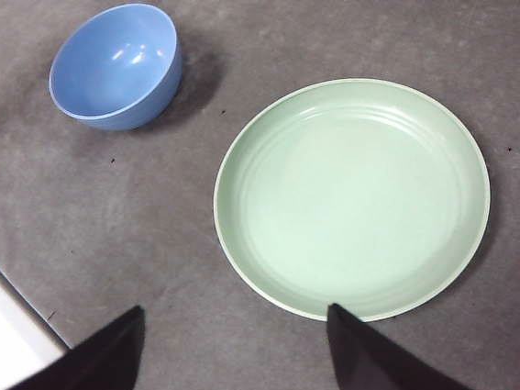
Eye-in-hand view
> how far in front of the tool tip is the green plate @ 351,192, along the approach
The green plate @ 351,192 is 21.2 centimetres ahead.
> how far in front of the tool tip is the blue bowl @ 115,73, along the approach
The blue bowl @ 115,73 is 36.8 centimetres ahead.
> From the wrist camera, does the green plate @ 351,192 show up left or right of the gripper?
I'm going with right.
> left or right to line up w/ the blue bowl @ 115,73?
I'm going with left.
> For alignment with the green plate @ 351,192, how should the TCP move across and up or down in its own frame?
The gripper should go 9.4 centimetres right and 2.8 centimetres down.
